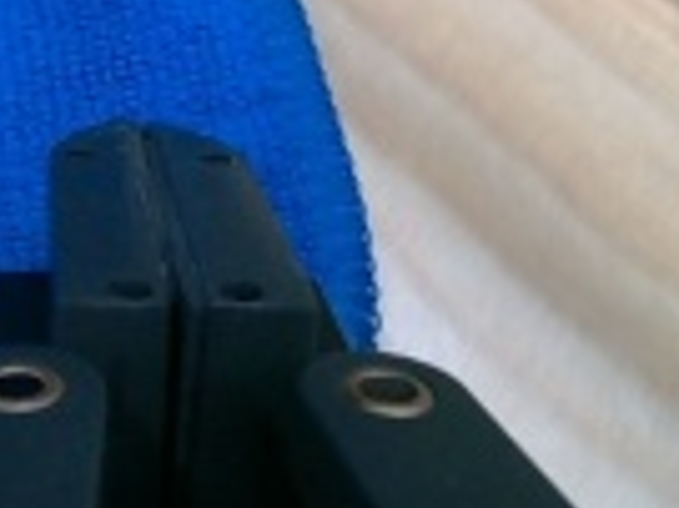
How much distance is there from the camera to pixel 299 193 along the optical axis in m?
0.115

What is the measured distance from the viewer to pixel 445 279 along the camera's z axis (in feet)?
0.409

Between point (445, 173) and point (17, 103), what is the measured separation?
49mm

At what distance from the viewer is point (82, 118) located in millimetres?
105

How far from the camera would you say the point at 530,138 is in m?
0.135

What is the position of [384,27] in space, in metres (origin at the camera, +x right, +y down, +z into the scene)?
(0.005, -0.028, 0.138)

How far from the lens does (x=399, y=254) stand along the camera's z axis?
0.125 metres

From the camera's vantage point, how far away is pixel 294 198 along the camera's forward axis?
114 mm

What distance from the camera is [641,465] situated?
121 mm

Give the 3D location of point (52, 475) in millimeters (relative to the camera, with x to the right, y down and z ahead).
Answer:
(-16, 13, 62)

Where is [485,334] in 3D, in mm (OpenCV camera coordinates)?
(14, 8, 123)

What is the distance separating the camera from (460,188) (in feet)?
0.427

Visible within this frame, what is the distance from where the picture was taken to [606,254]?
5.16 inches
